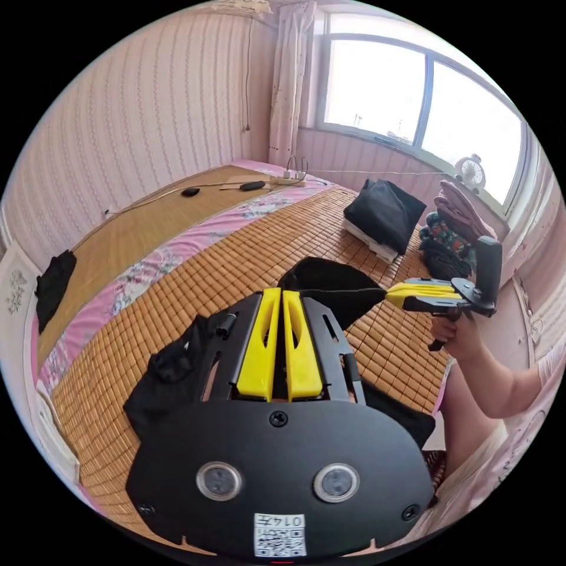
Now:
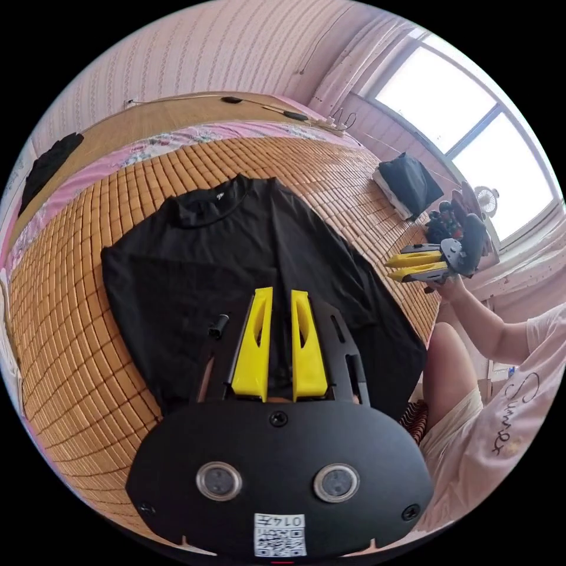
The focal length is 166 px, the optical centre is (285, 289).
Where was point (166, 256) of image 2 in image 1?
[164, 410]
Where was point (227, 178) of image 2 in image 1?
[191, 320]
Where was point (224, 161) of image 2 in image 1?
[186, 295]
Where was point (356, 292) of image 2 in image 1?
hidden
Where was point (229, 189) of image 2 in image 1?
[192, 337]
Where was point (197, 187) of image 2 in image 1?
[170, 337]
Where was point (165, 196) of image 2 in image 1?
[150, 351]
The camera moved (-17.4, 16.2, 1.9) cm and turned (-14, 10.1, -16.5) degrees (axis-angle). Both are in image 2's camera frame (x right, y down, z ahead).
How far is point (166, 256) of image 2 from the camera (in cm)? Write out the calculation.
In image 1: (164, 410)
Lens distortion: too large to triangulate
Estimated depth: about 21.3 cm
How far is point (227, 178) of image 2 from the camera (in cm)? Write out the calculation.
In image 1: (191, 320)
Lens distortion: too large to triangulate
Estimated depth: about 31.6 cm
